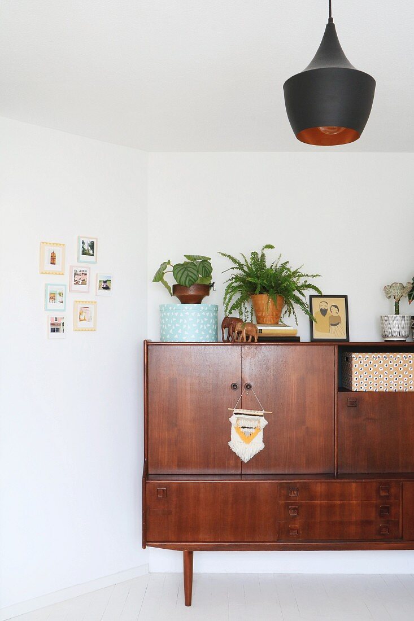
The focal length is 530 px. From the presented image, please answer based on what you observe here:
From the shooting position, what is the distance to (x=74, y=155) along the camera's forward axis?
306 centimetres

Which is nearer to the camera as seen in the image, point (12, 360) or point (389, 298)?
point (12, 360)

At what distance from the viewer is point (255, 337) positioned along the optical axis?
2904mm

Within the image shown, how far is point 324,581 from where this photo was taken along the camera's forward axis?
3168 millimetres

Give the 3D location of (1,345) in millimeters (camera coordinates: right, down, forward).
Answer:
(-1073, 182, 2787)

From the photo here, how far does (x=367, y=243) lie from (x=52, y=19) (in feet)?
7.32

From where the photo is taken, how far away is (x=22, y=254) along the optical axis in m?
2.87

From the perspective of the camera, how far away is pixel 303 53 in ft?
7.04

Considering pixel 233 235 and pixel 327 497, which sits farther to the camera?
pixel 233 235

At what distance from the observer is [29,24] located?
6.41ft

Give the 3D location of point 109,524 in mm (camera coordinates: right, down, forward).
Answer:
(-569, 1256, 3119)

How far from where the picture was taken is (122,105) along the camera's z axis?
8.73 ft

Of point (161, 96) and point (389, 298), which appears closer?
point (161, 96)

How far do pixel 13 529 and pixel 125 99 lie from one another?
2.28m

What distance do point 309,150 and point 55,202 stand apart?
158 centimetres

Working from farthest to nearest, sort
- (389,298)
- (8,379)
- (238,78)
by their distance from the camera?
(389,298) > (8,379) > (238,78)

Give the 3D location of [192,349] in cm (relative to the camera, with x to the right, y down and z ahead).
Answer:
(-8, 21, 289)

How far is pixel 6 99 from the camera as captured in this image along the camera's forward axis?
2.59 meters

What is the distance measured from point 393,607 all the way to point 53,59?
3.17 m

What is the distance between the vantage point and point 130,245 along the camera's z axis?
3.27 meters

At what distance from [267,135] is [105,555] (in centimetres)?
261

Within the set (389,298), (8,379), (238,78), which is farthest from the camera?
(389,298)

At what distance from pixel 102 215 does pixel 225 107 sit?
979 mm
